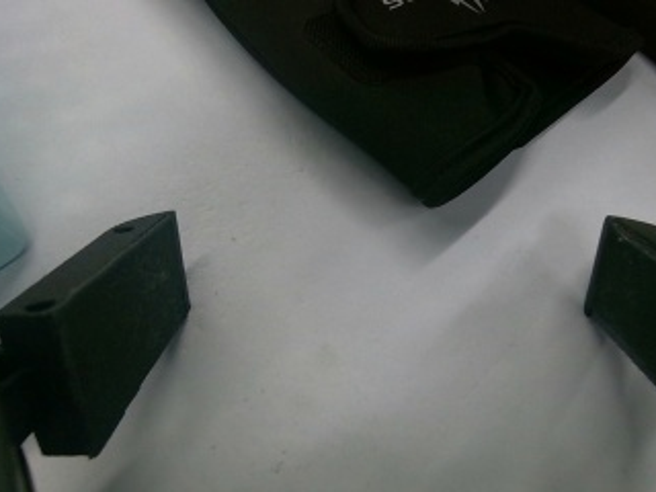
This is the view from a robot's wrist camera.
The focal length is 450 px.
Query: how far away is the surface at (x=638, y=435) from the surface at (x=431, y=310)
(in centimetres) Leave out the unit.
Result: 4.8
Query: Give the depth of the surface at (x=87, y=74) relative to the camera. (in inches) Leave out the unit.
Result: 5.1
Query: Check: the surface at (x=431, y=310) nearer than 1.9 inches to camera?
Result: No
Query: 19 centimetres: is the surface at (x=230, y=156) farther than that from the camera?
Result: No
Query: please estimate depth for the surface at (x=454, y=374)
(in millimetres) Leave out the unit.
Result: 91
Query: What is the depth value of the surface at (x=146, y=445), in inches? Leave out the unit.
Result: 3.5
